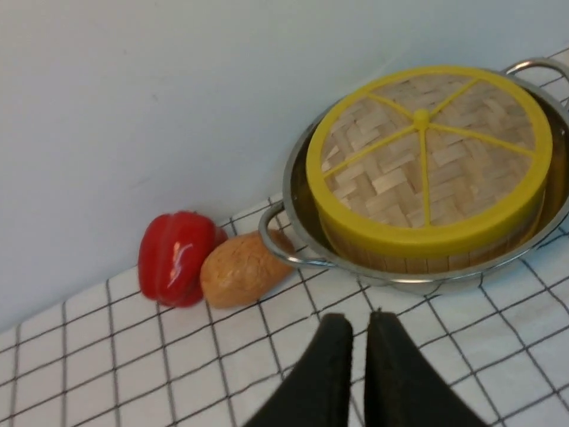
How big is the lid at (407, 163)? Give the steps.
Physical size: about 20.7 cm
Opposite edges: (307, 174), (551, 149)
Size in pixels = sqrt((551 - 307)^2 + (174 - 149)^2) = 245 px
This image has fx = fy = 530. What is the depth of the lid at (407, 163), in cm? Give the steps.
Depth = focal length * physical size / size in pixels = 530 * 20.7 / 245 = 44.8 cm
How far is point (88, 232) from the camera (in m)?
0.529
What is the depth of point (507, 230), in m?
0.423
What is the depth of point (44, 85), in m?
0.430
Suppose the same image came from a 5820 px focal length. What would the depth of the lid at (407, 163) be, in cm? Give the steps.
Depth = focal length * physical size / size in pixels = 5820 * 20.7 / 245 = 491.7 cm
